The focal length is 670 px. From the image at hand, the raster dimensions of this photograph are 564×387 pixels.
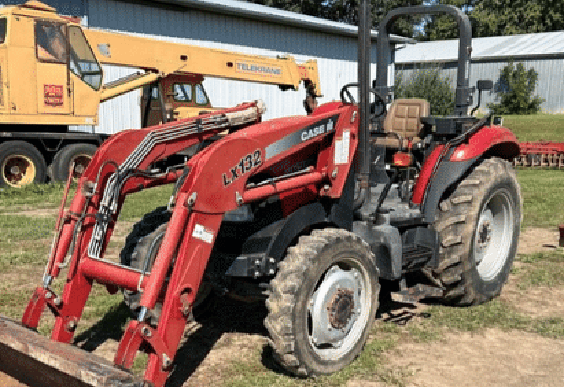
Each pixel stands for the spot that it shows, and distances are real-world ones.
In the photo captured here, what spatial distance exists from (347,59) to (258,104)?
19.2 metres

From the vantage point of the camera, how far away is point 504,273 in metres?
5.58

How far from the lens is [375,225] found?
445 cm

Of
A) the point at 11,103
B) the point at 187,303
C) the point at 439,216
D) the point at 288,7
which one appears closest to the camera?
the point at 187,303

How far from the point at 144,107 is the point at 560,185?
26.7 ft

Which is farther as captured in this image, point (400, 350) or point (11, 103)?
point (11, 103)

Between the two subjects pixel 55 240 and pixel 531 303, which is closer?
pixel 55 240

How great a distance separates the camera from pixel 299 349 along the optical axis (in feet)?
11.8

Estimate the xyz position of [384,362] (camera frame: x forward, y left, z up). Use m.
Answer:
(4.12, -0.64, -1.05)

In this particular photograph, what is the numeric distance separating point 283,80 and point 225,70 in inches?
49.4

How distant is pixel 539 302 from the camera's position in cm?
543

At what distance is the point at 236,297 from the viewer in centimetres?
413

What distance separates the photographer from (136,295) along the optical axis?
4148 mm

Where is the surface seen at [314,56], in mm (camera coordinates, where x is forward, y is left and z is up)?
(21566, -1045, 4311)

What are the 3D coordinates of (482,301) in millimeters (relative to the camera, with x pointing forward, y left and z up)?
(5292, -1586, -853)

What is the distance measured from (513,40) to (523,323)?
112 feet

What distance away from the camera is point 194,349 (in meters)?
4.33

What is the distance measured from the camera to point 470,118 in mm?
5425

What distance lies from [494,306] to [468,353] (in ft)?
3.46

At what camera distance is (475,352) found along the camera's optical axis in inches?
171

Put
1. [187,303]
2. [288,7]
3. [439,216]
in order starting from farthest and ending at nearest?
[288,7], [439,216], [187,303]

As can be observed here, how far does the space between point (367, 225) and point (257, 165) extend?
3.69 feet

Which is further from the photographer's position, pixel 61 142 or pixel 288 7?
pixel 288 7
